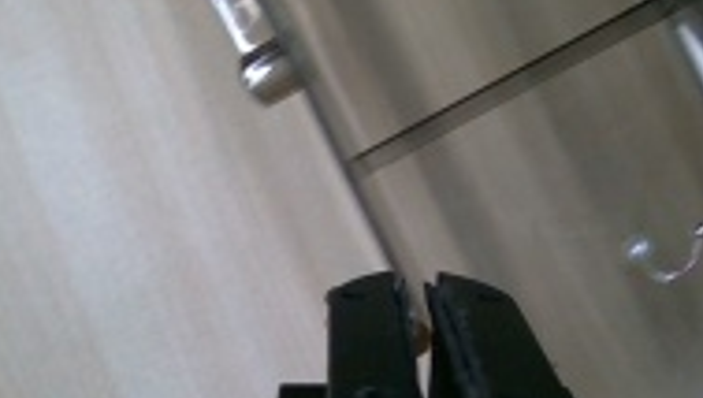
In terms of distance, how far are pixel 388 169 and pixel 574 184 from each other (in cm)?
4.3

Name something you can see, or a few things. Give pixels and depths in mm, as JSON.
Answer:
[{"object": "small metal hook", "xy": [667, 277], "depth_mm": 185}]

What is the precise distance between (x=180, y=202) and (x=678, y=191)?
11.8cm

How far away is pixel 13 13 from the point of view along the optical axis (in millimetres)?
209

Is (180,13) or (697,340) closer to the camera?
(697,340)

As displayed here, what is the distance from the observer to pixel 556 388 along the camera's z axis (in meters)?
0.074

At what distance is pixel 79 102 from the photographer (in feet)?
0.672

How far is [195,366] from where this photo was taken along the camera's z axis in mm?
194

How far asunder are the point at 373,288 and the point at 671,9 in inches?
5.05

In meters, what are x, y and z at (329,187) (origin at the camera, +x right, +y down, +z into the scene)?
(-0.006, -0.002, 0.196)

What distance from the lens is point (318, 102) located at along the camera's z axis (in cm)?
19.9

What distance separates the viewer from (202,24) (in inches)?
8.04

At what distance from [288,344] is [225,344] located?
0.051 ft

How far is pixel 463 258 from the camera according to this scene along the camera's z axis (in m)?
0.191

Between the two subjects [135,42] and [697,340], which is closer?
[697,340]

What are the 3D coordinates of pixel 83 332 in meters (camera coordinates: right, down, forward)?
(-0.067, 0.033, 0.198)

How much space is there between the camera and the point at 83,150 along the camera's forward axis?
203mm

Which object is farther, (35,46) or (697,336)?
(35,46)
